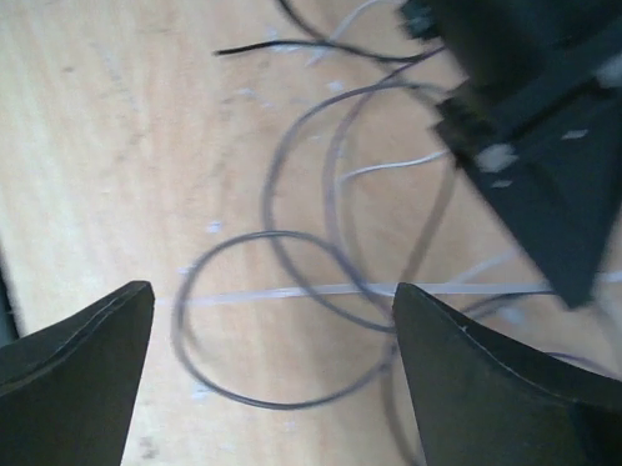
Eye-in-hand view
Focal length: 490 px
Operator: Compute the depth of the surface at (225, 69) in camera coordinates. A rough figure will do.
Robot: Roughly 28 cm
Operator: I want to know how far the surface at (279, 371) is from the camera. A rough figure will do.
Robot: Roughly 26 cm
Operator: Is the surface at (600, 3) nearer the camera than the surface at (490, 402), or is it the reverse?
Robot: The surface at (490, 402)
